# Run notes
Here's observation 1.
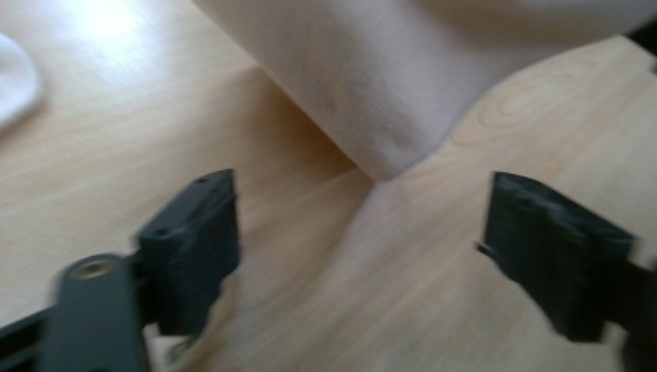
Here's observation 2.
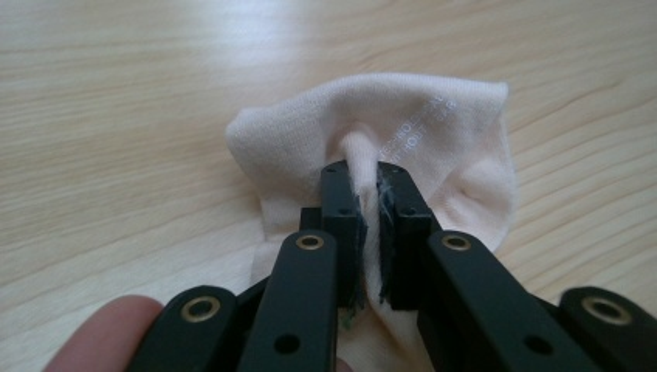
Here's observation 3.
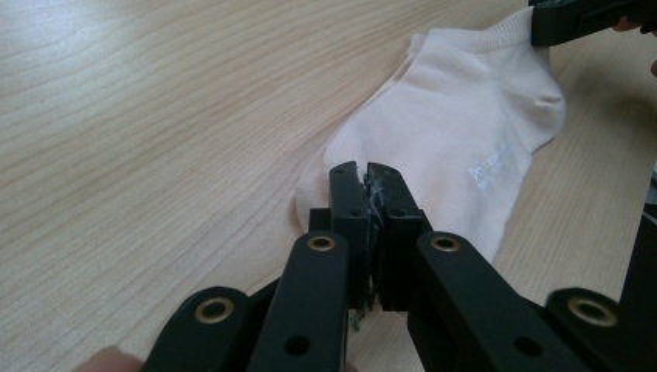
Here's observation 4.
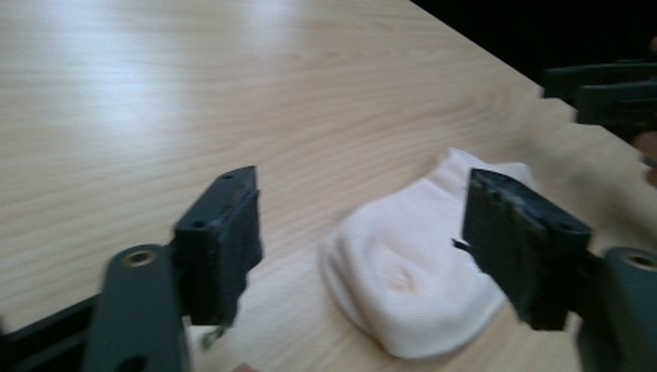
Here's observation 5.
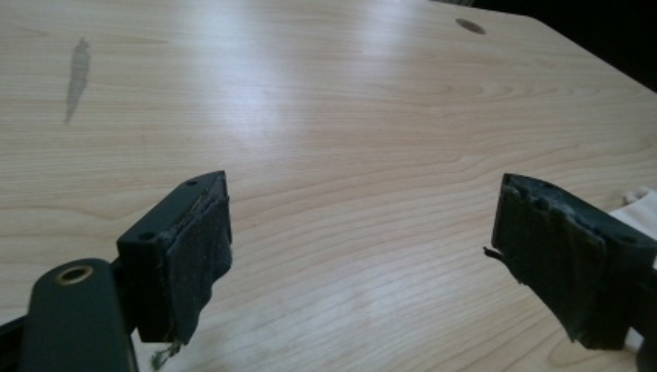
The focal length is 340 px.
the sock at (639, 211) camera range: 259 mm
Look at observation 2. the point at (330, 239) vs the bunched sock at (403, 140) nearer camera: The point at (330, 239)
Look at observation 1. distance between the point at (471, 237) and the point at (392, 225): 37 mm
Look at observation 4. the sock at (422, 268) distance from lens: 176 mm
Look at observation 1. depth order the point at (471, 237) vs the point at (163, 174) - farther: The point at (471, 237)
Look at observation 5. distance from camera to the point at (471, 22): 514 mm
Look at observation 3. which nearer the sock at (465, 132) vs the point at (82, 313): The point at (82, 313)
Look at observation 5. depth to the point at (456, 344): 147 mm
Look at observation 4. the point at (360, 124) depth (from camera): 257 mm
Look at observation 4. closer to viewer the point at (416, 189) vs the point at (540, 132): The point at (416, 189)
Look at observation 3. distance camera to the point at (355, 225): 80 mm
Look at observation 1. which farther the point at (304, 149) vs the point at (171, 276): The point at (304, 149)
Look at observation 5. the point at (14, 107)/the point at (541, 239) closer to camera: The point at (541, 239)
